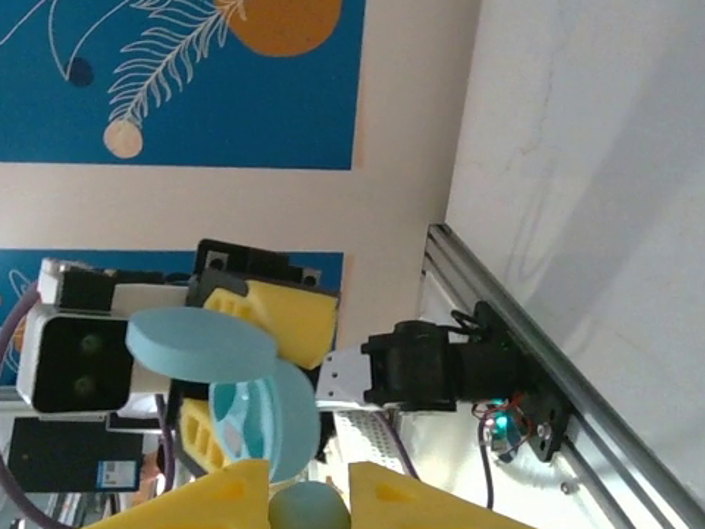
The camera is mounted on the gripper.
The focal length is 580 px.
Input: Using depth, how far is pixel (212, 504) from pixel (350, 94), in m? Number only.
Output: 0.737
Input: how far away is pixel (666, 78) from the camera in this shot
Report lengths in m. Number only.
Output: 0.403
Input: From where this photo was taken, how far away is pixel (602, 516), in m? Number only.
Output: 0.458
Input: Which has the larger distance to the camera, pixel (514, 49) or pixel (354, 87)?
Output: pixel (354, 87)
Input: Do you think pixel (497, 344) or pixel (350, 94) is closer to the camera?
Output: pixel (497, 344)
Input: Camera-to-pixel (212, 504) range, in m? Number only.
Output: 0.072
